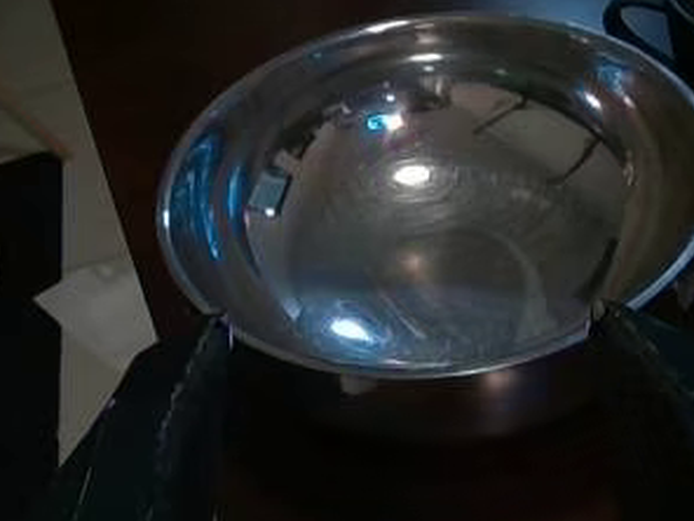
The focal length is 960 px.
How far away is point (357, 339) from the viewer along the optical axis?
0.33 metres

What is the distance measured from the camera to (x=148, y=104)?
0.48 m

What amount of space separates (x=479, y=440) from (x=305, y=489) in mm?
56

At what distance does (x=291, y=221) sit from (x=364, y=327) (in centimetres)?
5.4

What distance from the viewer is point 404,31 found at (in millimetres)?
373

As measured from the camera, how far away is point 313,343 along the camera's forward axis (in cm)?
31.7

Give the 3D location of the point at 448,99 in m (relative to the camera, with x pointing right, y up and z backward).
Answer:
(0.040, 0.062, -0.376)

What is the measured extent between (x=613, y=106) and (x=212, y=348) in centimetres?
28.0

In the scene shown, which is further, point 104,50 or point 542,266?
point 104,50

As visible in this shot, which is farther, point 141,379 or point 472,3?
point 472,3

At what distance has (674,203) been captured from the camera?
0.32 meters

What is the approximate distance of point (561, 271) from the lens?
33.3cm

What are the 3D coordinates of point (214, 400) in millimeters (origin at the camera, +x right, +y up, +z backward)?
(-13, -14, -97)

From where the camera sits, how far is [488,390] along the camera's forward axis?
26.4 centimetres

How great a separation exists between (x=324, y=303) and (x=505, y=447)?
0.257ft

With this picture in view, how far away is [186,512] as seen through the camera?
0.08 m

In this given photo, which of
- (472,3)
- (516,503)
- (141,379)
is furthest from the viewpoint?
(472,3)

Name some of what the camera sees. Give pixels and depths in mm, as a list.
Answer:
- steel bowl [441,212]: 362 mm
